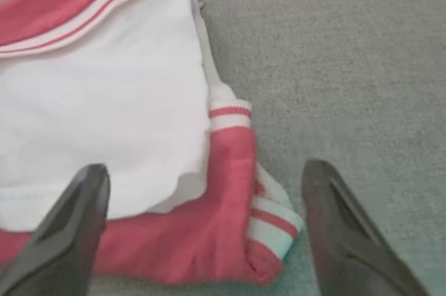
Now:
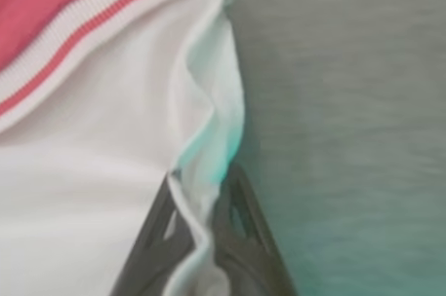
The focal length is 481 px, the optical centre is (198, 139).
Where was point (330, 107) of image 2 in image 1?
[372, 71]
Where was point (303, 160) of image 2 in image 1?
[353, 93]
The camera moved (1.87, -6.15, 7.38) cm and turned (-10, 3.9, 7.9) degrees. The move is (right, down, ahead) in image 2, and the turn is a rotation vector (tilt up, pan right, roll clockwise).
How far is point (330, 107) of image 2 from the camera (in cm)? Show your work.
Match in image 1: (372, 71)
Lens distortion: small
Corrected for the turn = (372, 71) rotated by (10, -3.9, -7.9) degrees = (326, -37)
Parallax in y = -37 - 107 = -144 px
Pixels from centre = -37 - 139 = -176 px
Depth = (focal length × move down - pixels from centre × move ahead) / parallax = (481 × (-6.15) - (-176) × 7.38) / (-144) = (-2958.15 - (-1298.88)) / (-144) = -1659.27 / (-144) = 11.5 cm
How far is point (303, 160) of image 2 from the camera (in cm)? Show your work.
Match in image 1: (353, 93)
Lens distortion: small
Corrected for the turn = (353, 93) rotated by (10, -3.9, -7.9) degrees = (309, -11)
Parallax in y = -11 - 160 = -171 px
Pixels from centre = -11 - 139 = -150 px
Depth = (focal length × move down - pixels from centre × move ahead) / parallax = (481 × (-6.15) - (-150) × 7.38) / (-171) = (-2958.15 - (-1107)) / (-171) = -1851.15 / (-171) = 10.8 cm
